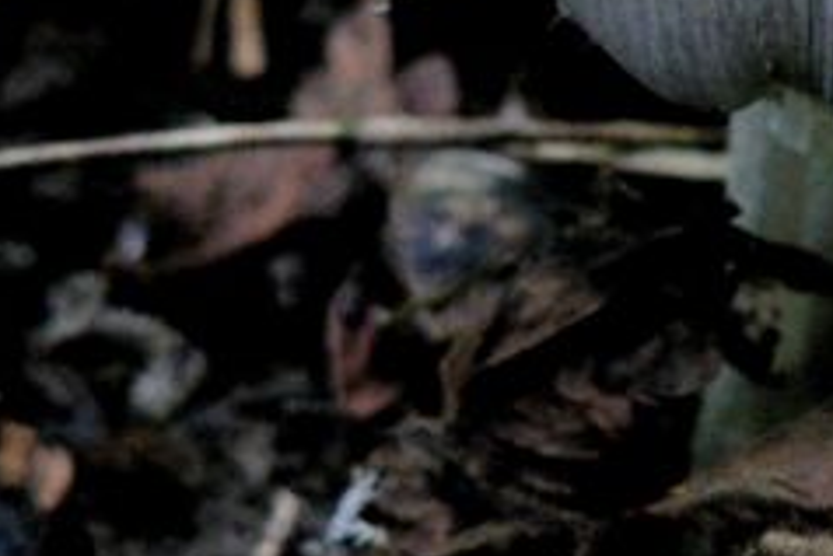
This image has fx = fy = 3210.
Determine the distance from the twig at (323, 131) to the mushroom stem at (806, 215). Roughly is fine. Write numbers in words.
four centimetres
